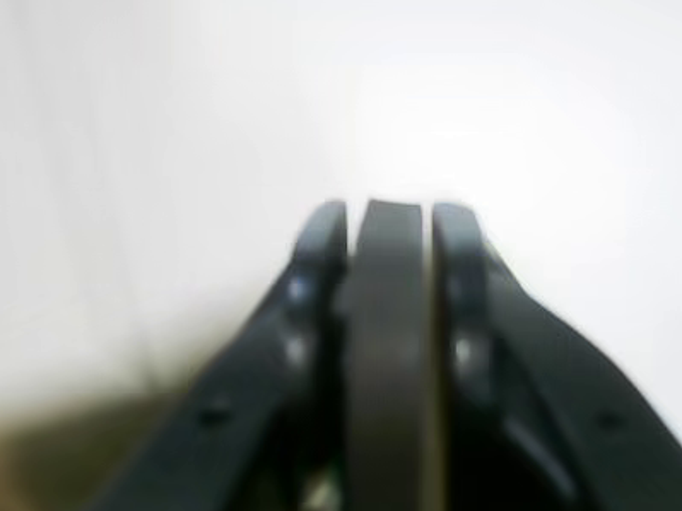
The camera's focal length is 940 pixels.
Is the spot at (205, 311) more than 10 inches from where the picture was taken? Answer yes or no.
no
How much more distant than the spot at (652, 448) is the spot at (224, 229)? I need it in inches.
4.4
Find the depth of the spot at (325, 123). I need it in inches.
7.4
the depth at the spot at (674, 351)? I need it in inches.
6.7
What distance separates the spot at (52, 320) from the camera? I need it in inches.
7.6
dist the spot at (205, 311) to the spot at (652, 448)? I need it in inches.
4.8
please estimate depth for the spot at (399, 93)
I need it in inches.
7.3
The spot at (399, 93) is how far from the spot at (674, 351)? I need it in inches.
2.8
